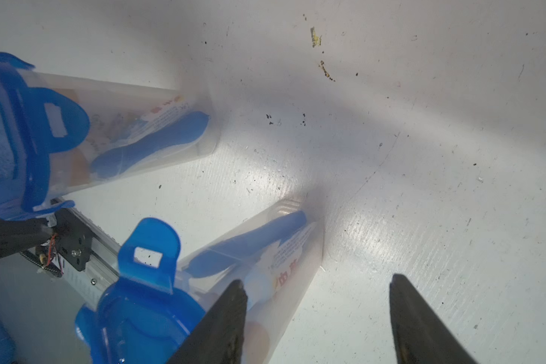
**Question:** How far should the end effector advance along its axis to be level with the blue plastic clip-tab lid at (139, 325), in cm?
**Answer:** 0.8 centimetres

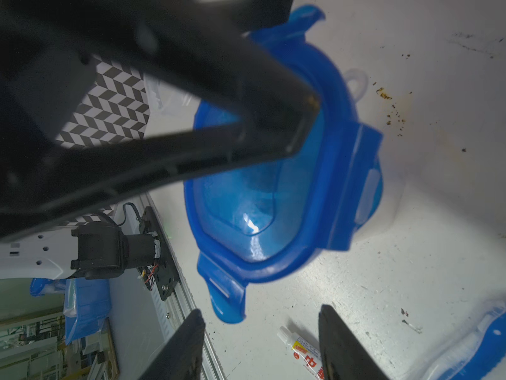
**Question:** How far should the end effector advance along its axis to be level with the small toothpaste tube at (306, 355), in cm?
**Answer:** 5.9 centimetres

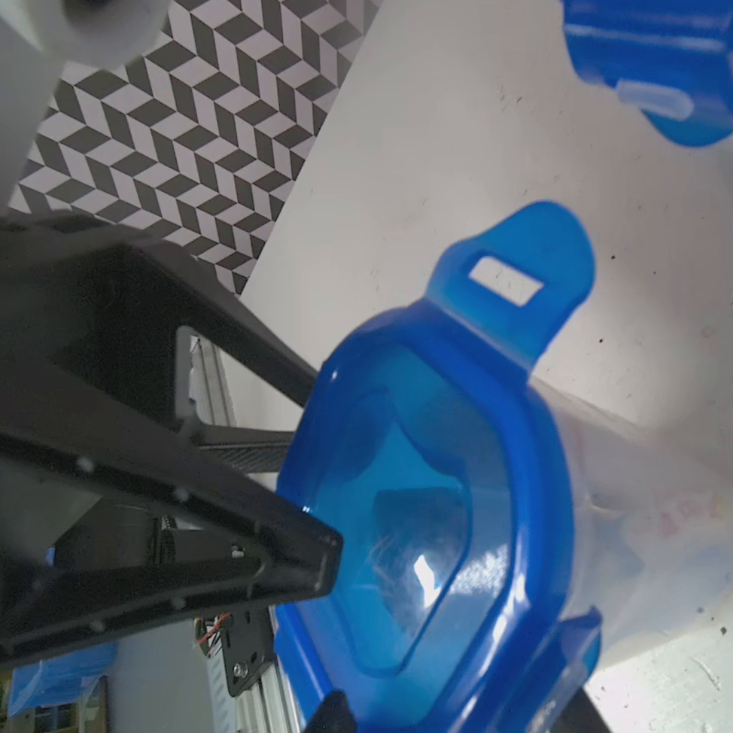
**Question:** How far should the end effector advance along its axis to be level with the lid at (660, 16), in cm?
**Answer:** 3.1 centimetres

